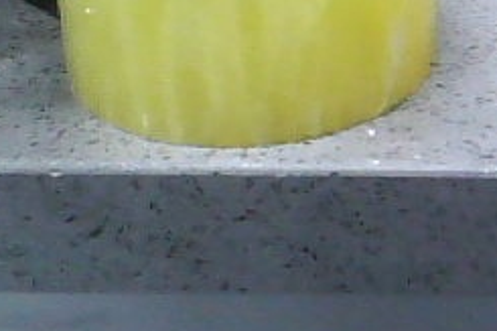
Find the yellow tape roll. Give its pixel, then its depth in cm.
(165, 37), 24.8 cm
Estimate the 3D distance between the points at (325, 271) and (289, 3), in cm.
7.2
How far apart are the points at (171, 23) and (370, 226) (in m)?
0.07
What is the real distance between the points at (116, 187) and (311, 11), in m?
0.07
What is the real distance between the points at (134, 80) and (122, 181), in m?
0.03
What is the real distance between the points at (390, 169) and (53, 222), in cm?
8.9
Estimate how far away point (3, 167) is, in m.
0.25
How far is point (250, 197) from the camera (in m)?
0.25
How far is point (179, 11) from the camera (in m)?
0.24
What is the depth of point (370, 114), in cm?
27.2
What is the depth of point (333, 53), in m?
0.26
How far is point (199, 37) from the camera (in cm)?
24.7
